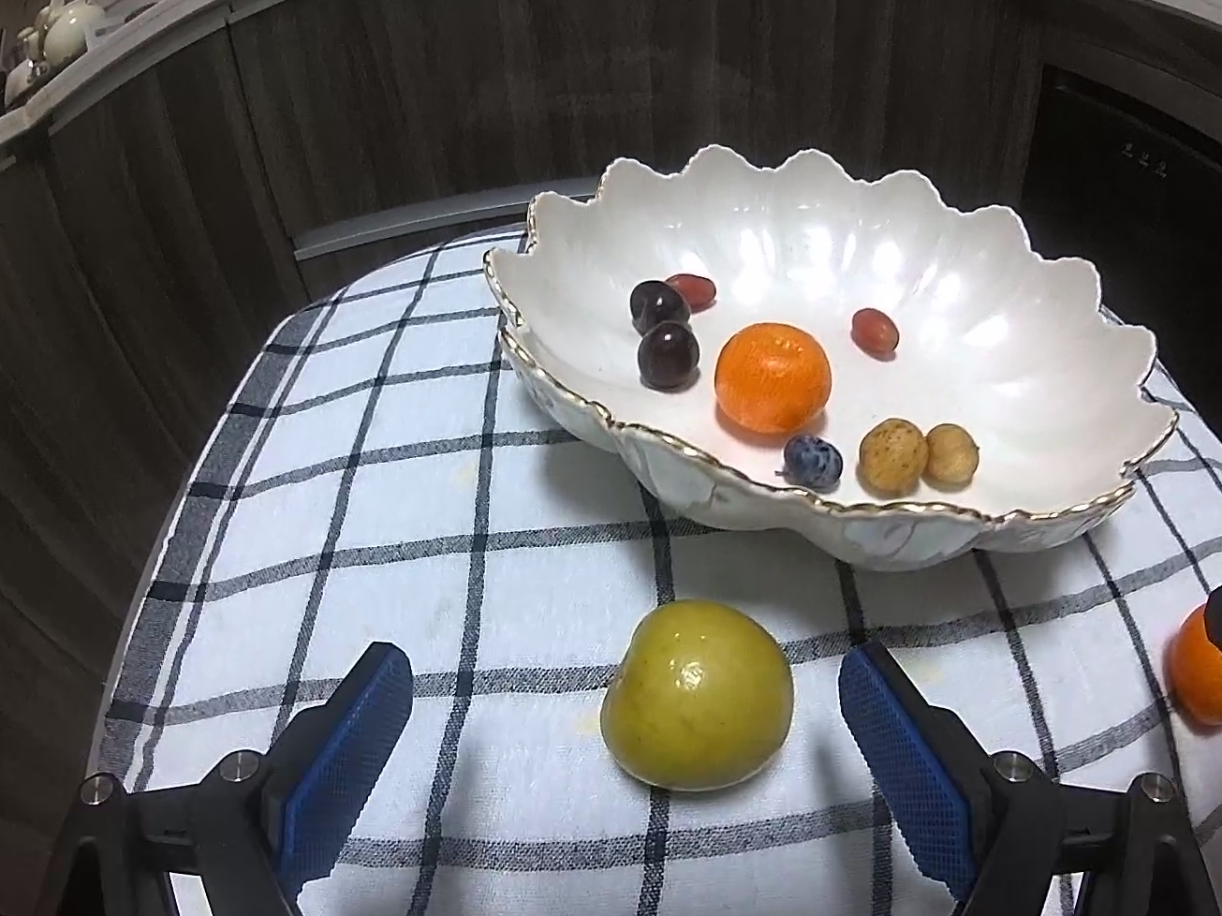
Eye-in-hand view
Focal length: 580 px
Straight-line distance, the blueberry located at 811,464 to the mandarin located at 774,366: 3.7 cm.
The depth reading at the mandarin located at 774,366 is 19.7 cm.
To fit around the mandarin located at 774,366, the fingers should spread 4.4 cm.
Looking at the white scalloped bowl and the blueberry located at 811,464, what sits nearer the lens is the blueberry.
